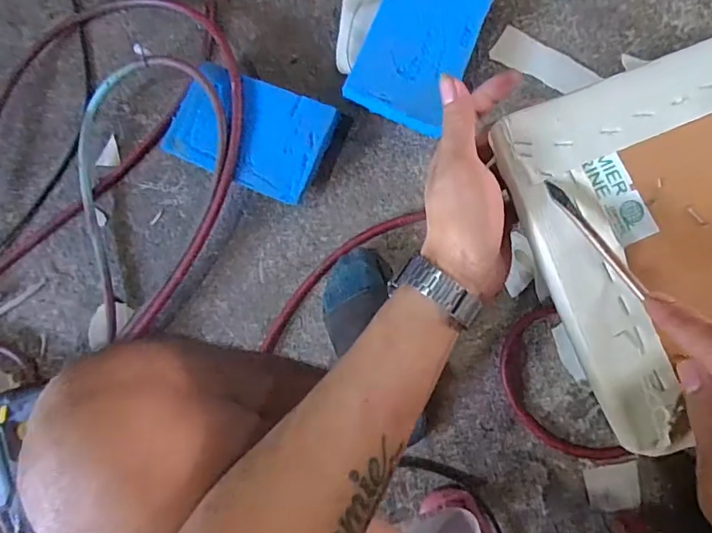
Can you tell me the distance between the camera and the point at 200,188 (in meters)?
0.730

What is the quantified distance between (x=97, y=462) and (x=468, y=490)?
519 mm

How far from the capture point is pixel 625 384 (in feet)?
0.844

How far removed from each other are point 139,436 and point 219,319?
0.453 metres

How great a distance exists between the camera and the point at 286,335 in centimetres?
69.9

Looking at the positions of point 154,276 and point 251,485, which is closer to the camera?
point 251,485

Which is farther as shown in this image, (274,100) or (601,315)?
(274,100)

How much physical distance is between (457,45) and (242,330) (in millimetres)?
485

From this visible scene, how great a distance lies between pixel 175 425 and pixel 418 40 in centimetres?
56.2

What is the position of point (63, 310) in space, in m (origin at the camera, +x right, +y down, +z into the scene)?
(-0.420, 0.060, 0.747)

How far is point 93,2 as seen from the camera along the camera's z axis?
790 mm

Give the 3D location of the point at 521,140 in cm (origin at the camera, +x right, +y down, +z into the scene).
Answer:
(9.4, -7.1, 27.2)

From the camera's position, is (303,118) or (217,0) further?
(217,0)

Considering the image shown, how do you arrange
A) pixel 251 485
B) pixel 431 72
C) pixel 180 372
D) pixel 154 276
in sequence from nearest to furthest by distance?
pixel 251 485 → pixel 180 372 → pixel 431 72 → pixel 154 276

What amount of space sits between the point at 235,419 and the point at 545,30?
66.4cm

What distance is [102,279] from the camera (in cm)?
73.3

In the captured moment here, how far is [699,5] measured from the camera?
664mm

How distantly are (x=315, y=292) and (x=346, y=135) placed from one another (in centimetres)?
22.8

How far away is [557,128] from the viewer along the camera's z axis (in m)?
0.270

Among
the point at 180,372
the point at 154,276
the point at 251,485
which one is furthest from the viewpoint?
the point at 154,276

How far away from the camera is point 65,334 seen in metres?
0.734

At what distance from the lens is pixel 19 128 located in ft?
2.511

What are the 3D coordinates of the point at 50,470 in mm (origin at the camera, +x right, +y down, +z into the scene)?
(-144, 96, 253)
